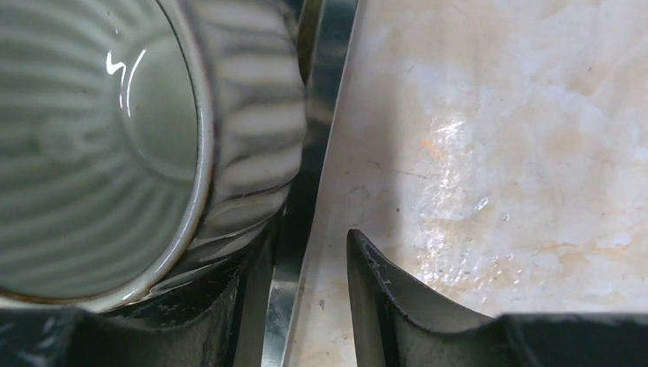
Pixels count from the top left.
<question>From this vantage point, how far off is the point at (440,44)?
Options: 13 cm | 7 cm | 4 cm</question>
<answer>13 cm</answer>
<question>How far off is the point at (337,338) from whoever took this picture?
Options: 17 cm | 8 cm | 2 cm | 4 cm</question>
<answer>17 cm</answer>
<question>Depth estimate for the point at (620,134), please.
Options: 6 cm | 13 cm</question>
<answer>13 cm</answer>
